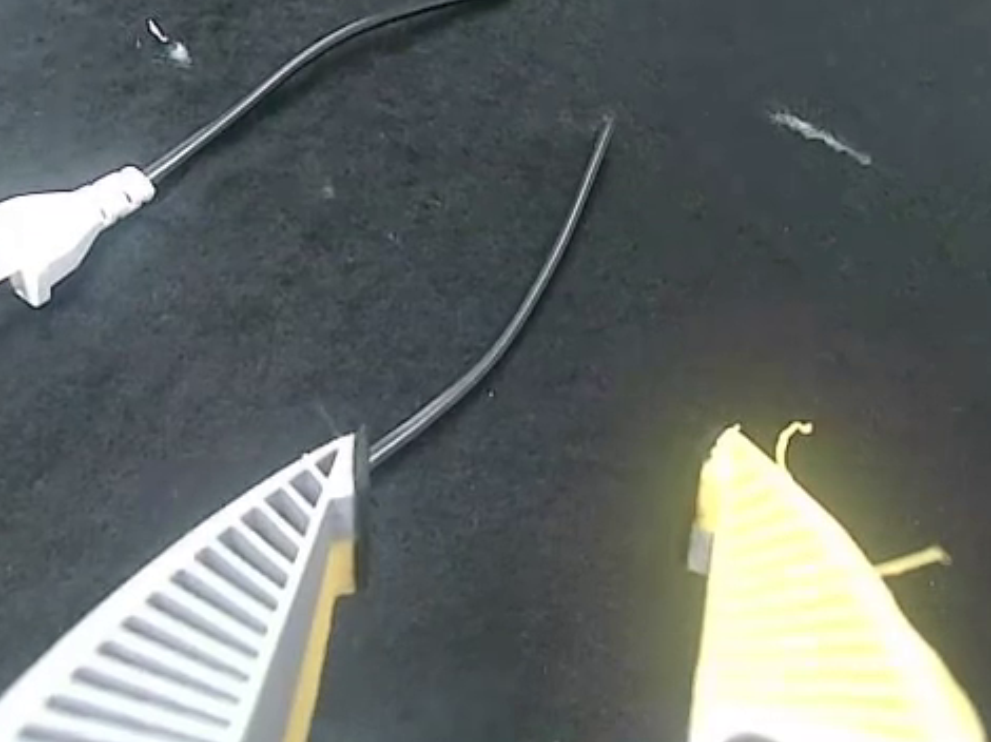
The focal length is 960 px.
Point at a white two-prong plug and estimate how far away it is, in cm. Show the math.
Pixel: (28, 239)
Endpoints: (3, 200), (73, 271)
Size in pixels = √((73 − 3)² + (271 − 200)²) = 100 px
Real size ≈ 2.0 cm
Depth = focal length × real size ÷ size in pixels = 960 × 2.0 ÷ 100 = 19.2 cm
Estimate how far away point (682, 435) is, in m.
0.23
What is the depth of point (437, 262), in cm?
23.9
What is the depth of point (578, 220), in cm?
25.7
